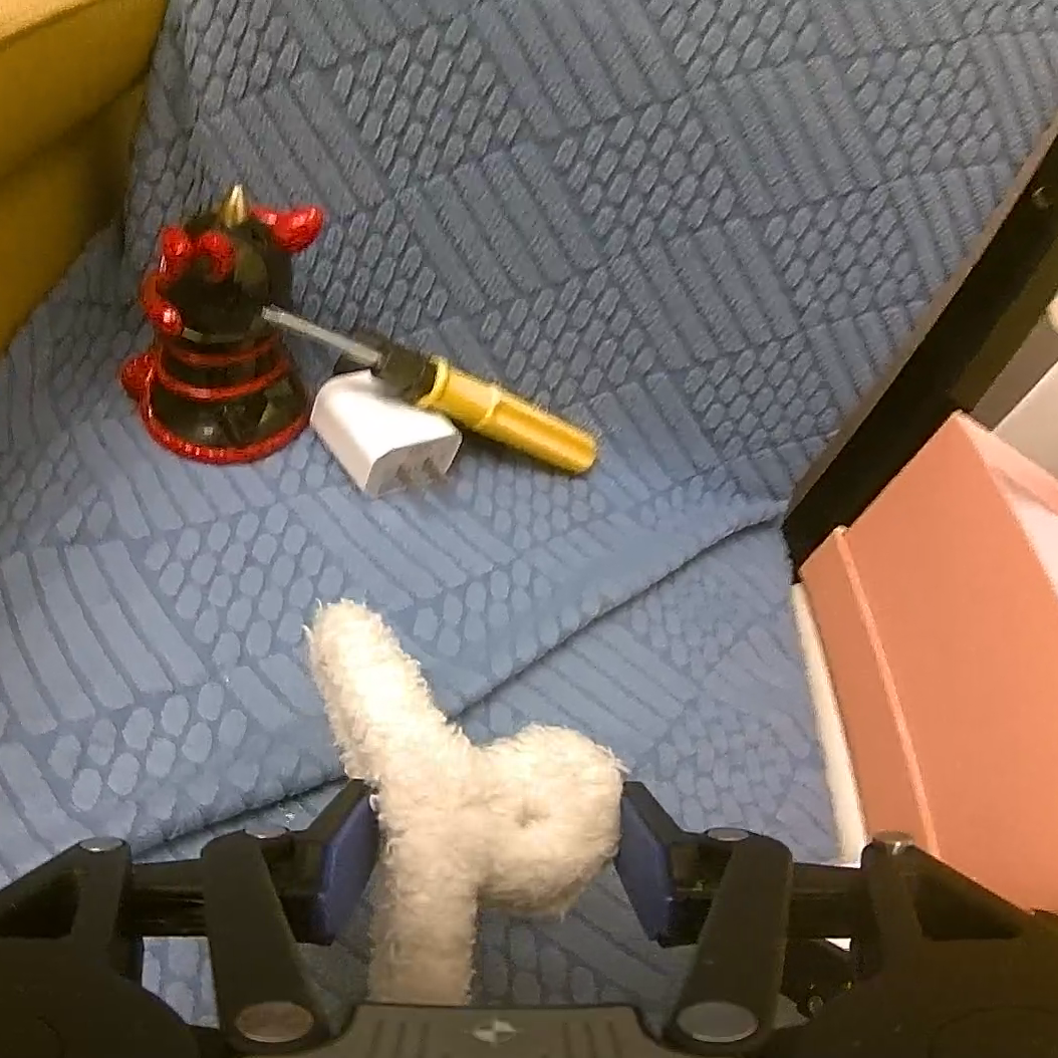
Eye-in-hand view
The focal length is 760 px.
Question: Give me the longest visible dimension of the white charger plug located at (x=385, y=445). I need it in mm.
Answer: 60 millimetres

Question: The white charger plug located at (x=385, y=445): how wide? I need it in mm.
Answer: 37 millimetres

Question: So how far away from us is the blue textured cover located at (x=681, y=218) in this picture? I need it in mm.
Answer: 276 millimetres

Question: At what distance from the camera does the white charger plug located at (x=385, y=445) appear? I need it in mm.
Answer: 276 millimetres

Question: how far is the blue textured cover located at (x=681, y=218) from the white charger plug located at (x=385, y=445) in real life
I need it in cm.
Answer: 15.8 centimetres

